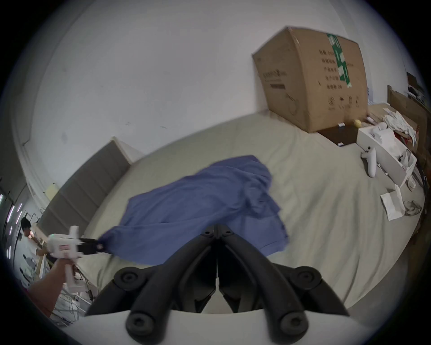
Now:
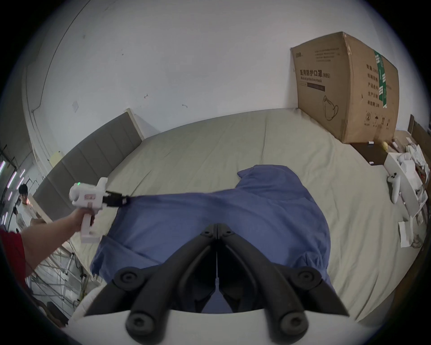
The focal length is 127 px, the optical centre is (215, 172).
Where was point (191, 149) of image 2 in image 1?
[171, 166]
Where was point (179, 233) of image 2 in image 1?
[160, 236]
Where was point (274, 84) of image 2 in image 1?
[241, 92]
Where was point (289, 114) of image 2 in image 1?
[259, 117]
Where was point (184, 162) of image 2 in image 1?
[165, 179]
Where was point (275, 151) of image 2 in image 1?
[240, 155]
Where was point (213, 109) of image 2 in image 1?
[190, 126]
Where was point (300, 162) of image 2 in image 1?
[262, 160]
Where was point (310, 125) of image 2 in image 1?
[277, 123]
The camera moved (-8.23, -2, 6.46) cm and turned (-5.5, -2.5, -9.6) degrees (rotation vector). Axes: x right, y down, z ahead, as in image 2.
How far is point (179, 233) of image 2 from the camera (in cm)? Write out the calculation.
Match in image 1: (160, 236)
Lens distortion: too large to triangulate
Depth by eye ≈ 26.9 cm
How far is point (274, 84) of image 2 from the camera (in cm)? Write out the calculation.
Match in image 1: (241, 92)
Lens distortion: too large to triangulate
Depth by eye ≈ 74.1 cm
